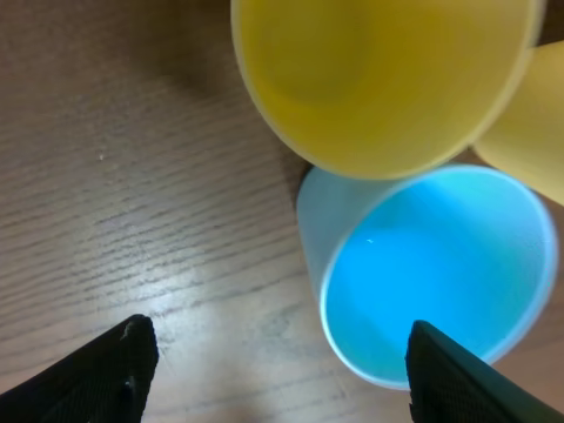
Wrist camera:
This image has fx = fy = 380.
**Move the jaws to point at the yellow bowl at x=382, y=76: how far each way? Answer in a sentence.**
It needs 4.2 cm right and 5.6 cm up.

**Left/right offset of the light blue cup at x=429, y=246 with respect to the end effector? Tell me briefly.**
Roughly 6.8 cm right.

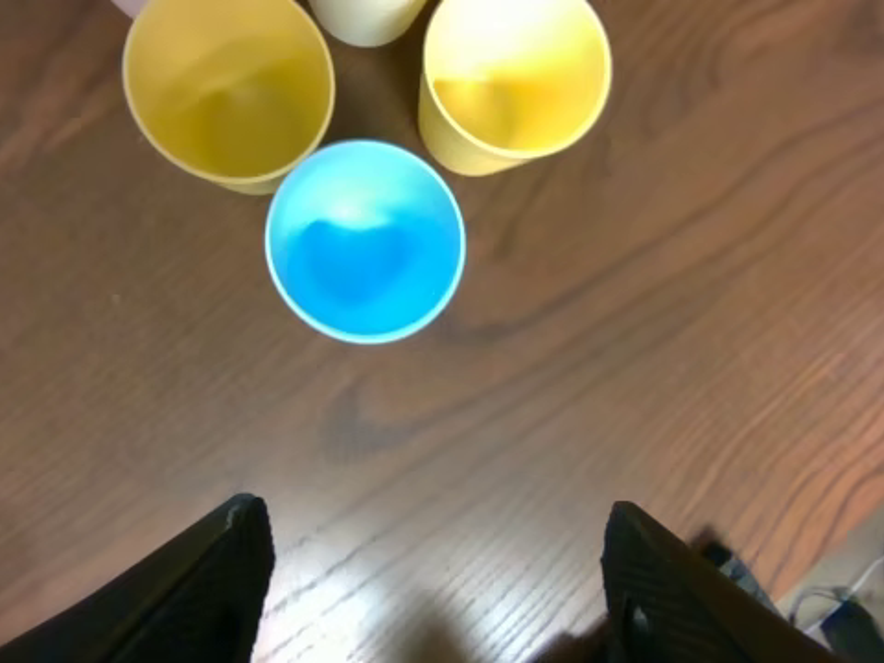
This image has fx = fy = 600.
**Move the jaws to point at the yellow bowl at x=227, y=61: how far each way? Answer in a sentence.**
It needs 9.1 cm left and 7.0 cm up.

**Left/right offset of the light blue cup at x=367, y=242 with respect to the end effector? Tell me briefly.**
Roughly 3.3 cm left.

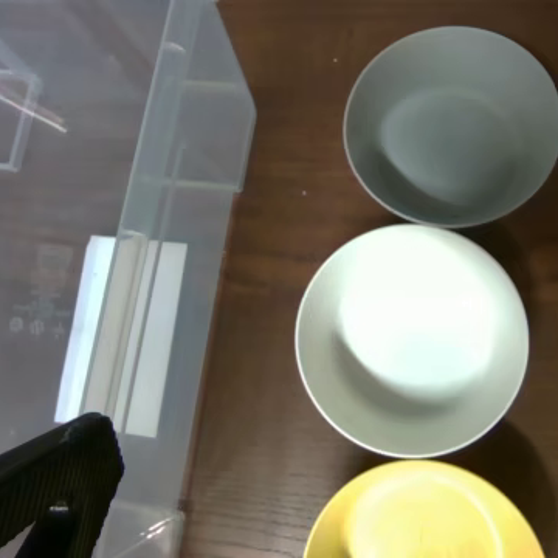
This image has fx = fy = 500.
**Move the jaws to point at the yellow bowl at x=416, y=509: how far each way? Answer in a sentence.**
It needs 3.5 cm right and 16.6 cm down.

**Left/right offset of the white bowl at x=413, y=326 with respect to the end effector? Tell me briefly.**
Roughly 3.5 cm right.

